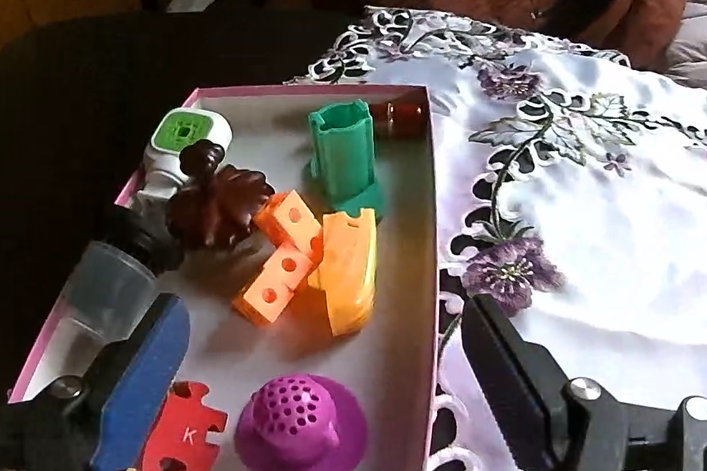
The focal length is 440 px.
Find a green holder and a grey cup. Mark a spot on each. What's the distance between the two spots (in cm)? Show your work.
Green holder: pixel (345, 158), depth ≈ 25.1 cm
Grey cup: pixel (112, 294), depth ≈ 19.1 cm
Gap across the image ≈ 13.3 cm
Depth gap = 25.1 - 19.1 = 6.0 cm
Straight-line distance = √(gap across the image² + depth gap²) = √(13.3² + 6.0²) = 14.6 cm
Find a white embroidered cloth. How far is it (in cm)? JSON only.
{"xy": [657, 222], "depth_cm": 23.7}
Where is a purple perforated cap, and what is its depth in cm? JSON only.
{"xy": [302, 426], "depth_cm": 13.9}
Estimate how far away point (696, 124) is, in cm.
31.1
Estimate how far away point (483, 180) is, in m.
0.283
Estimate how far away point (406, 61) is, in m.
0.406
